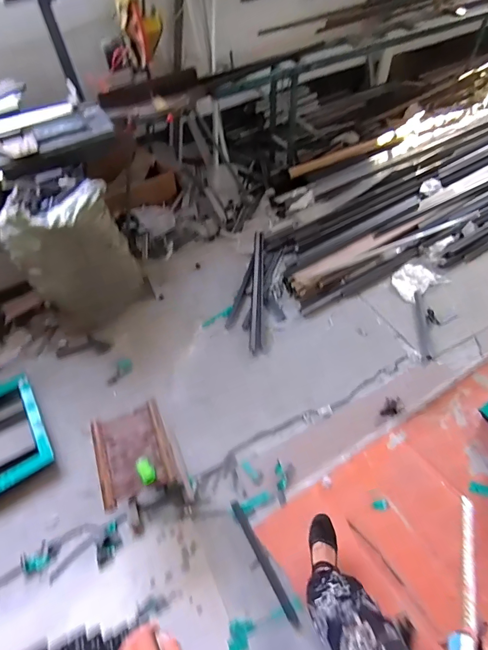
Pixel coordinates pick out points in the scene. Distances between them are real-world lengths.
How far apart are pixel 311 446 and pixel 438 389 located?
65.0 cm

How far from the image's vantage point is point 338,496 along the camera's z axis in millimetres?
1395

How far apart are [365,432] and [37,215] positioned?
1625mm

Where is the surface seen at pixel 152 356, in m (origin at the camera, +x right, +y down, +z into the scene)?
(-0.444, 0.153, 1.815)

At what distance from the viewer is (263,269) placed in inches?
85.44

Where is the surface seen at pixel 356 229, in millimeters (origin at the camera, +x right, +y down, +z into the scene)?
(724, -619, 2406)

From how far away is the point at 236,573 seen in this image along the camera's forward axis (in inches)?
50.28

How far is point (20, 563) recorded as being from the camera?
1320 mm

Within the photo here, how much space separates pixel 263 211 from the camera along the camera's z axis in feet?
8.250

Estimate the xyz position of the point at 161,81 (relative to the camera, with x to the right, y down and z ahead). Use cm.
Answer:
(-46.2, -136.7, 208.9)

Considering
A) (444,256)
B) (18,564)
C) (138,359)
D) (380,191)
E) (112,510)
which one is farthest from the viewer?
(380,191)

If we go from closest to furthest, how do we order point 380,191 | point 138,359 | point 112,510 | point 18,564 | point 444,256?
point 112,510 → point 18,564 → point 138,359 → point 444,256 → point 380,191

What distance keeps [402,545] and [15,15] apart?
2926mm

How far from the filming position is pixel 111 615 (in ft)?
4.036

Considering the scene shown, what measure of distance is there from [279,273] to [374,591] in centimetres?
151.2

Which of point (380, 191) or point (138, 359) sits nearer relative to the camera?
point (138, 359)

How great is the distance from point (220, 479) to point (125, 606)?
49.8 cm

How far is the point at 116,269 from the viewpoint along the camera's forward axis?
1796 mm

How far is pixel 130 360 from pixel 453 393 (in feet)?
4.921

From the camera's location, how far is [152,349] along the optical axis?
184.7cm

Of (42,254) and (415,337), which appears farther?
(415,337)

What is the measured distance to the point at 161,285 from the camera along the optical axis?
2240mm

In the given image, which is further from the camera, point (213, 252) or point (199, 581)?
point (213, 252)
